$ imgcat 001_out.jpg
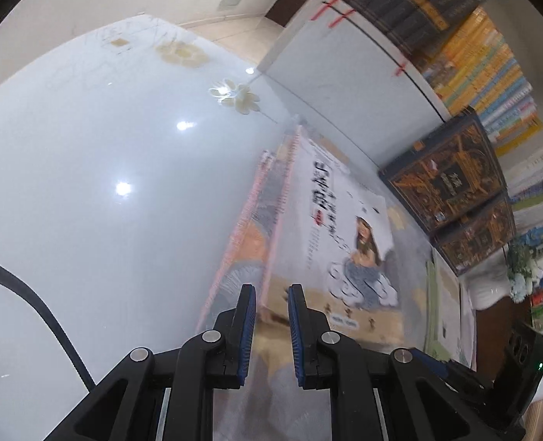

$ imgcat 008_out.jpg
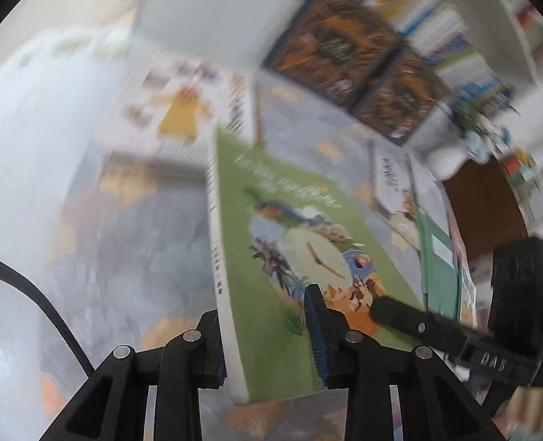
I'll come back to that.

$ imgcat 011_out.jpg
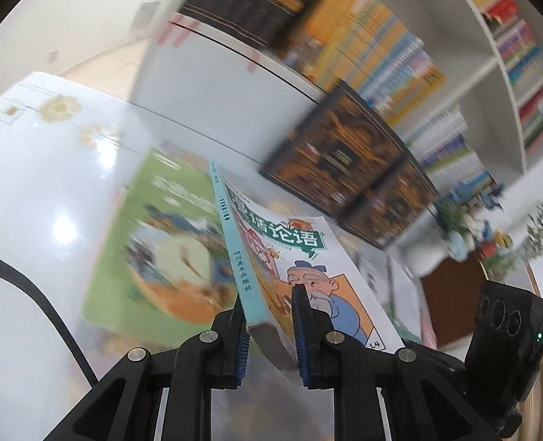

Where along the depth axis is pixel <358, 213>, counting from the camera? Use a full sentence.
Relative to the camera, pixel <358, 213> sits at a depth of 501 mm.

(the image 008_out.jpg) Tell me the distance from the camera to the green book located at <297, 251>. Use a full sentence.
The camera sees the green book located at <297, 251> at a depth of 142 mm.

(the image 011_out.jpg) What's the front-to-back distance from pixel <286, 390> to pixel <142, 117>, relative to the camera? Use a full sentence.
The depth offset of pixel <142, 117> relative to pixel <286, 390> is 116 mm.

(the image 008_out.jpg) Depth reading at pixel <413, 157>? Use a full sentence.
In camera coordinates, pixel <413, 157> has a depth of 561 mm.

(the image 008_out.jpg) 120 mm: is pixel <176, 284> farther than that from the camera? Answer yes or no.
Yes

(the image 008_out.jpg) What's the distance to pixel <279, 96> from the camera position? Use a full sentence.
Looking through the camera, pixel <279, 96> is about 369 mm away.

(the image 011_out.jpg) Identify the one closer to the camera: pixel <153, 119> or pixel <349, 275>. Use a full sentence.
Between pixel <153, 119> and pixel <349, 275>, the one closer to the camera is pixel <349, 275>.

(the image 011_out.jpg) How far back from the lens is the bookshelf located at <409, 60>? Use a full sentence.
In camera coordinates, the bookshelf located at <409, 60> has a depth of 319 mm.

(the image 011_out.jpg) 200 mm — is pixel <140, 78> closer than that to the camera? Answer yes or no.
No

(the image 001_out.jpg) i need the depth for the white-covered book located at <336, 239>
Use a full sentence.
The camera depth at the white-covered book located at <336, 239> is 216 mm.

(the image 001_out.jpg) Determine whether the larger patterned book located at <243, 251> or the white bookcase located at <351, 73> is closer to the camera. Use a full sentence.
The larger patterned book located at <243, 251> and the white bookcase located at <351, 73> differ in depth, and the closer of them is the larger patterned book.

